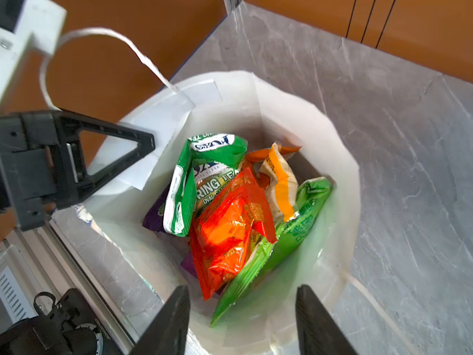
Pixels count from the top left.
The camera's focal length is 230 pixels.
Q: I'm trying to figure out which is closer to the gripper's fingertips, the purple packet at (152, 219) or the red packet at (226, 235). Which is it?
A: the red packet
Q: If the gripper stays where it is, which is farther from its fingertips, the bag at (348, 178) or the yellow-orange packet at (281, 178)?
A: the yellow-orange packet
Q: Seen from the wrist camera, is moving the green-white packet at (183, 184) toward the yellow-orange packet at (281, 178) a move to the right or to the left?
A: right
